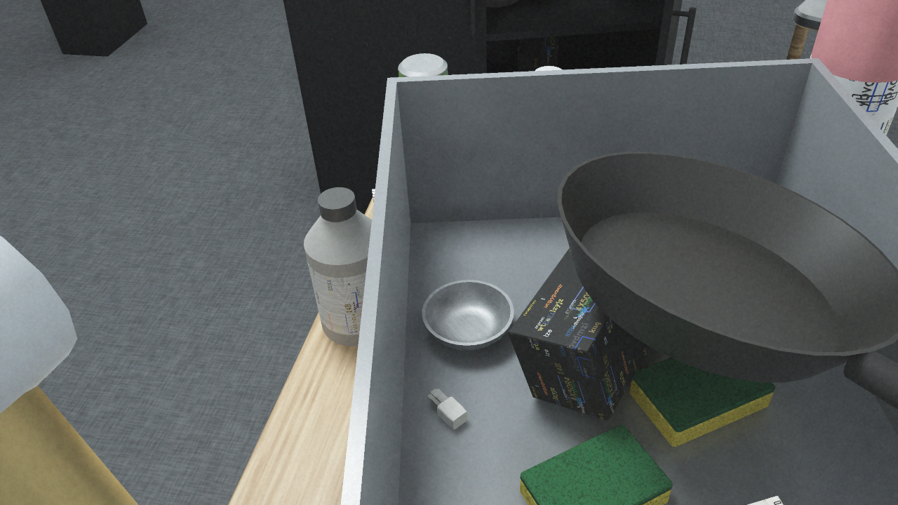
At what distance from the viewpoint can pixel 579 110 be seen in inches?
27.64

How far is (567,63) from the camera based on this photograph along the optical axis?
1933 millimetres

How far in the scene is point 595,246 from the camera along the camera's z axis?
1.772 feet

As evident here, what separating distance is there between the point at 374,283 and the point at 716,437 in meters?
0.30

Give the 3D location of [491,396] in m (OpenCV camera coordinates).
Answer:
(0.035, 0.119, 0.608)

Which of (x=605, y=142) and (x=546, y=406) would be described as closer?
(x=546, y=406)

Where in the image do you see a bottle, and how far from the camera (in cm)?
(339,264), 59.8 cm

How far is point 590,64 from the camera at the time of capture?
192.2 centimetres

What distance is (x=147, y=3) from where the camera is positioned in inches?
118.47

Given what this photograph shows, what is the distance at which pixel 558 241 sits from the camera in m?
0.76

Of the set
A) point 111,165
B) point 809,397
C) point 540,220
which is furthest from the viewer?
point 111,165

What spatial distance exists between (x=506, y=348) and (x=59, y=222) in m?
1.64

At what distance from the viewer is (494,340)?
0.63 m

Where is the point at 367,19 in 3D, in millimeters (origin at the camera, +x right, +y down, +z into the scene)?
(-167, -481, 1514)

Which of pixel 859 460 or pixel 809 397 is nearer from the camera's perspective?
pixel 859 460

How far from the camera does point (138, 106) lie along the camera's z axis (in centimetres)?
234.9

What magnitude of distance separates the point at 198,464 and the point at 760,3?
8.268 ft

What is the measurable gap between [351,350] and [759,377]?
349mm
